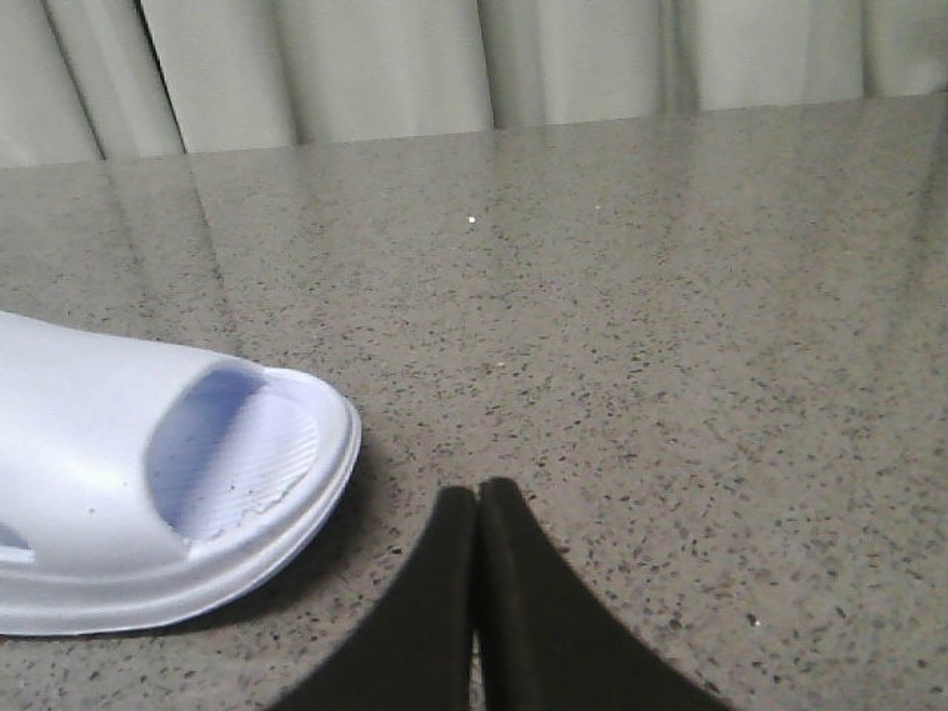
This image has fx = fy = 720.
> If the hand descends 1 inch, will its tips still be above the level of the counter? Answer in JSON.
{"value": true}
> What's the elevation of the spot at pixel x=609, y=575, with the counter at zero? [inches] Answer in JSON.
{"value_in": 0.0}
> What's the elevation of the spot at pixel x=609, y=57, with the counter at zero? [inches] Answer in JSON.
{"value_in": 1.8}
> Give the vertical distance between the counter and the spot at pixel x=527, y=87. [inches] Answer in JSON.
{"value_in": 1.1}
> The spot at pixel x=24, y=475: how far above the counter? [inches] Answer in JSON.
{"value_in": 1.7}
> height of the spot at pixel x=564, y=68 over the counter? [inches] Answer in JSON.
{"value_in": 1.6}
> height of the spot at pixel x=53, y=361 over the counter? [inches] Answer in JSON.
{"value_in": 2.0}
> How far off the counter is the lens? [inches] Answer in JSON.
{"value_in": 5.8}
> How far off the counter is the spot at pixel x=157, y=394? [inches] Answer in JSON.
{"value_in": 1.7}
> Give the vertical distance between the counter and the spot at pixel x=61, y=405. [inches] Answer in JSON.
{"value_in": 1.9}
